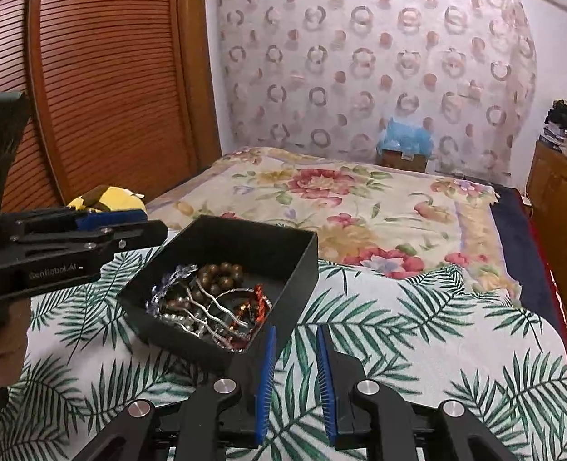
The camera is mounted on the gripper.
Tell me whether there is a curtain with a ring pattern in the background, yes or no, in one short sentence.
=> Yes, a curtain with a ring pattern hangs in the background.
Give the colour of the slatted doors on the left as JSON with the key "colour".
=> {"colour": "brown"}
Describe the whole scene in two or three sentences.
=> An open box holding beads and jewellery-like items sits on a leaf-print cloth, with black gripper parts in the foreground and at the left. Behind it is a floral cloth spread over what looks like a bed. A slatted wooden wardrobe stands on the left, and a patterned curtain hangs at the back.
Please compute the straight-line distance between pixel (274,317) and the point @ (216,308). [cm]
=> The distance is about 7.4 cm.
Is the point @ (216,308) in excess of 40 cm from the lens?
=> Nope
